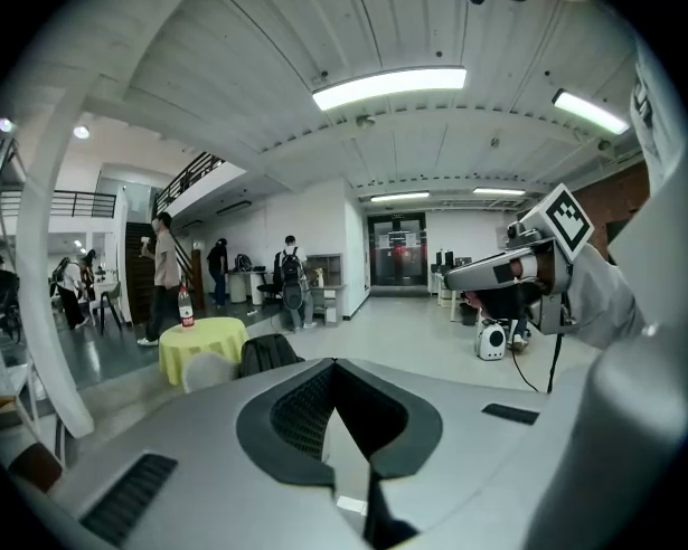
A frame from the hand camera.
| farther item, pixel 326,162 vs the chair seen at 204,370 | Pixel 326,162 |
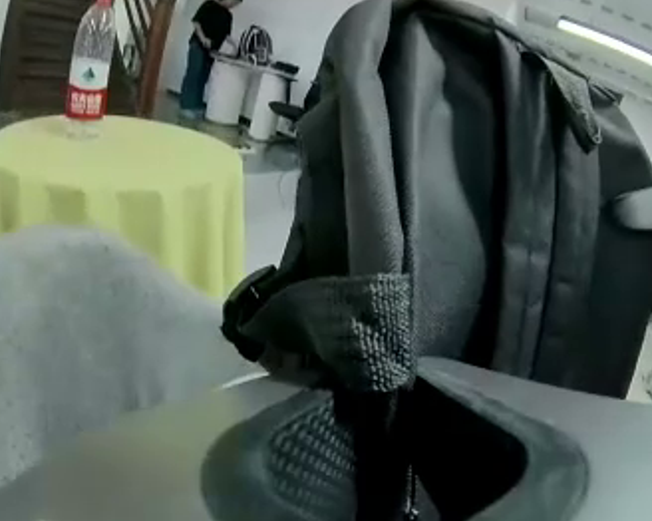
| farther item, pixel 211,173 vs pixel 255,62 | Pixel 255,62 |
